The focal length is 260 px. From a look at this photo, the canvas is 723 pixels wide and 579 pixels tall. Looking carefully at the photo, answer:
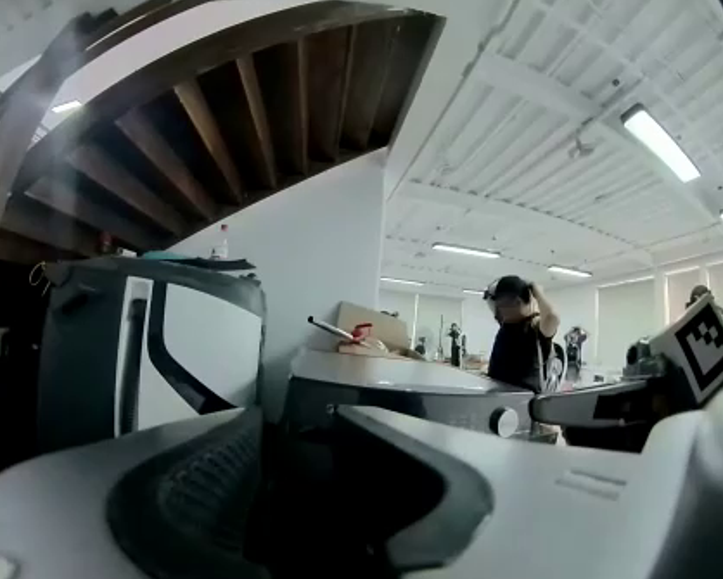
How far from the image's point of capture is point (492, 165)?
260.0cm

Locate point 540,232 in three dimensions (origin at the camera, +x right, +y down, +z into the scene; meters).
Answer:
(2.948, -0.895, 3.993)

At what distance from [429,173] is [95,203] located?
3067 mm

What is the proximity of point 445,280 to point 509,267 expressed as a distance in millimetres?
1320

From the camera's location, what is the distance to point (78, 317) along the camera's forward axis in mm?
436

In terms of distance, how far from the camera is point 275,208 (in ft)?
6.357

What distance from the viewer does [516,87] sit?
1.360m

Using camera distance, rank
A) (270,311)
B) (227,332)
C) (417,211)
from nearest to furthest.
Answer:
(227,332) → (270,311) → (417,211)

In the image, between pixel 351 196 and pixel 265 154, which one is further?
pixel 351 196

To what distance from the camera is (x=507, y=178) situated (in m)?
2.818

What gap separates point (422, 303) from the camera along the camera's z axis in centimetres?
548.2

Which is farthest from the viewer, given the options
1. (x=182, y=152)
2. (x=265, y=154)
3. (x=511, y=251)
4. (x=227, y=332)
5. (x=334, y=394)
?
(x=511, y=251)

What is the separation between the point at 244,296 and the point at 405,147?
1.932 meters

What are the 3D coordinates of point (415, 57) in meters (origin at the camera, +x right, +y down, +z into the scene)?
(0.413, -1.436, 1.341)

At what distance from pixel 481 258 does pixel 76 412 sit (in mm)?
5497

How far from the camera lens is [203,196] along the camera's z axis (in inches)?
60.30

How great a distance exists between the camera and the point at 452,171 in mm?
2794

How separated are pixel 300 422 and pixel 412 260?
15.213ft

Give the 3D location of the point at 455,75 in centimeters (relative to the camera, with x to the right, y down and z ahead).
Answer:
(62.4, -126.2, 131.0)

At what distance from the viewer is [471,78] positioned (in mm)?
1321

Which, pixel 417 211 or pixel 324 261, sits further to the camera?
pixel 417 211

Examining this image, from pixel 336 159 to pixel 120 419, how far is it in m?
2.193

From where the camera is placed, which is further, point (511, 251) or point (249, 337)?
point (511, 251)
